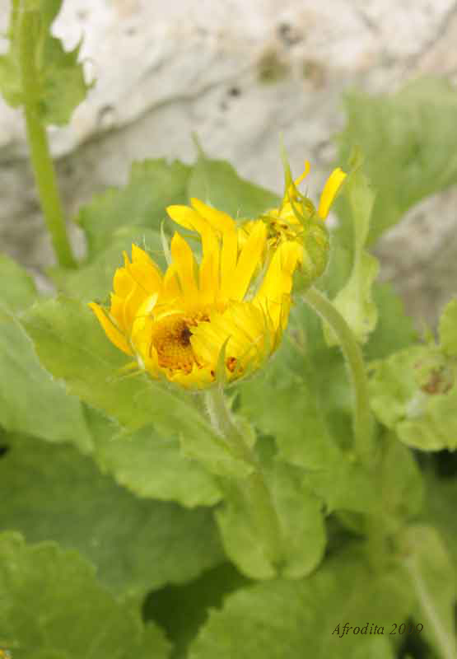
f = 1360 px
[request] what depth is the large green leaf at (118, 392) at
[reply] 309 millimeters.
